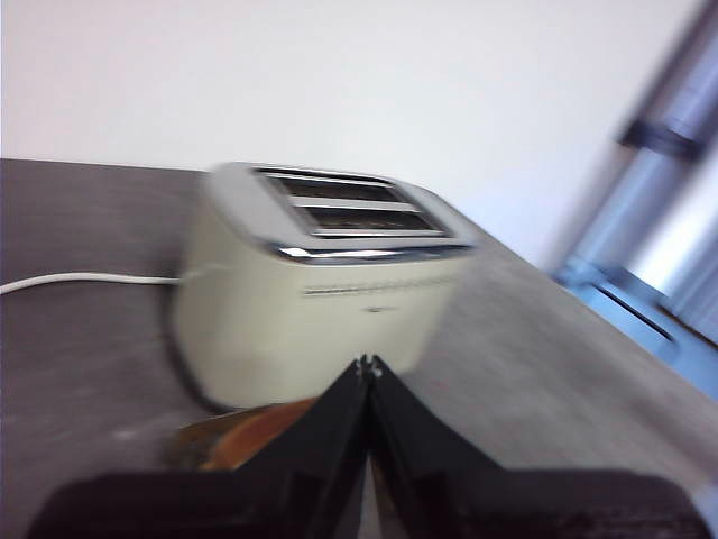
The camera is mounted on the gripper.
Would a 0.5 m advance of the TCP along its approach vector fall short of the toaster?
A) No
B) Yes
A
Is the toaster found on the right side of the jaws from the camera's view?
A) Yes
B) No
B
